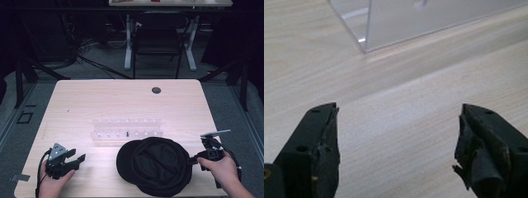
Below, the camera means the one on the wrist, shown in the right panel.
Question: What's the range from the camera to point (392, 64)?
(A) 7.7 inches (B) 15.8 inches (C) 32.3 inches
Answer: (A) 7.7 inches

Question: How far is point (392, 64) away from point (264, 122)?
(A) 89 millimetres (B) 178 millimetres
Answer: (A) 89 millimetres

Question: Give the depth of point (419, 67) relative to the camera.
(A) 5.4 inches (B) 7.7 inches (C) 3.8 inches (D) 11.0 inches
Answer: (B) 7.7 inches

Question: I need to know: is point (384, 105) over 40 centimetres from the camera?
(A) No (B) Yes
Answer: (A) No

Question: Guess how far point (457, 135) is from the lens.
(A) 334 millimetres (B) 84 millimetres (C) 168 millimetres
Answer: (C) 168 millimetres

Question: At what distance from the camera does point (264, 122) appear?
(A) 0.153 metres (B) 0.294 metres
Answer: (A) 0.153 metres

